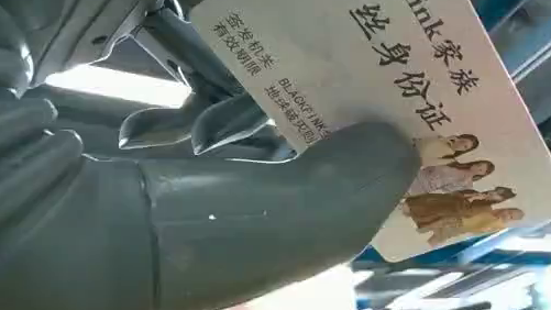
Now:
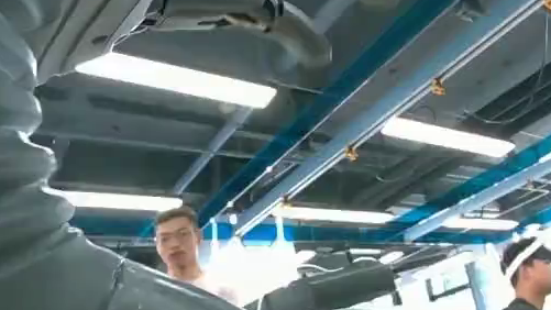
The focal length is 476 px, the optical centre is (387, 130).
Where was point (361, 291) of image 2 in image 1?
out of view
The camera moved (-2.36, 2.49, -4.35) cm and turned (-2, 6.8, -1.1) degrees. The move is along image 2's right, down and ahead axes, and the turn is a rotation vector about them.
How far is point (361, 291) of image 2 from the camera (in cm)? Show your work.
Same point in image 1: out of view, so can't triangulate
Depth by eye: about 50.5 cm
